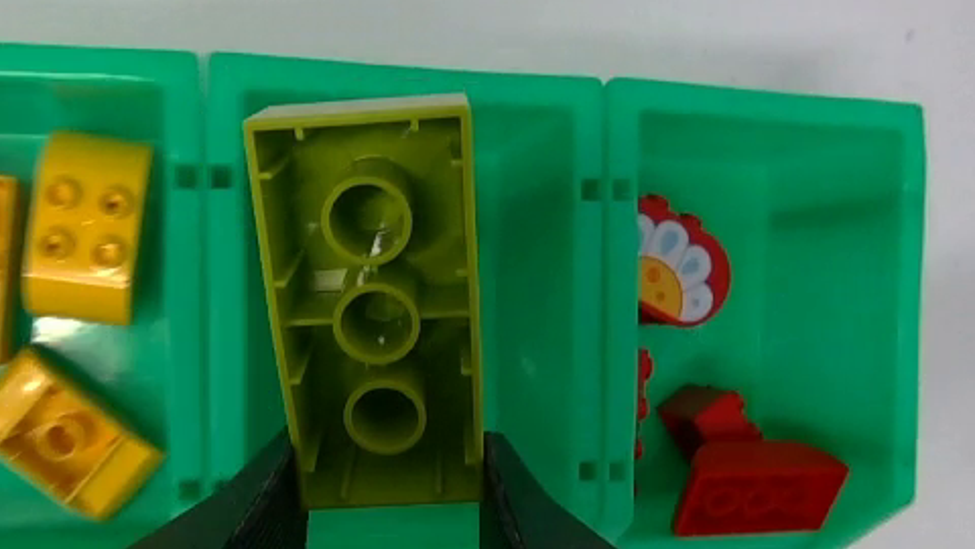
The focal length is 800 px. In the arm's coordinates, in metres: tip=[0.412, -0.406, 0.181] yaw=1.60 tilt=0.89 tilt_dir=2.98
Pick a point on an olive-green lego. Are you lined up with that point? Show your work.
Olive-green lego: at (364, 194)
Spot straight below the gripper: (395, 441)
Gap right in the image ≈ -0.010 m
Gap up in the image ≈ 0.041 m
Image right, in the arm's axes = (cos(yaw), sin(yaw)) = (cos(1.60), sin(1.60)) = (-0.029, 1.000)
Image up, in the arm's axes = (-sin(yaw), cos(yaw)) = (-1.000, -0.029)
Move = gap right × image right + gap up × image up = -0.010 × (-0.029, 1.000) + 0.041 × (-1.000, -0.029) = (-0.041, -0.011) m
Goal = tip + move = (0.412, -0.406) + (-0.041, -0.011) = (0.371, -0.417) m
Length of the move = √((-0.041)² + (-0.011)²) = 0.042 m
Lined up (within 0.02 m)? 0.042 ≥ 0.02, so no
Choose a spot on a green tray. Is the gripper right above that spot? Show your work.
Green tray: at (807, 184)
Spot straight below the gripper: (395, 441)
Gap right in the image ≈ 0.183 m
Gap up in the image ≈ 0.080 m
Image right, in the arm's axes = (cos(yaw), sin(yaw)) = (cos(1.60), sin(1.60)) = (-0.029, 1.000)
Image up, in the arm's axes = (-sin(yaw), cos(yaw)) = (-1.000, -0.029)
Move = gap right × image right + gap up × image up = 0.183 × (-0.029, 1.000) + 0.080 × (-1.000, -0.029) = (-0.085, 0.181) m
Goal = tip + move = (0.412, -0.406) + (-0.085, 0.181) = (0.327, -0.225) m
Length of the move = √((-0.085)² + 0.181²) = 0.200 m
Lined up (within 0.02 m)? 0.200 ≥ 0.02, so no
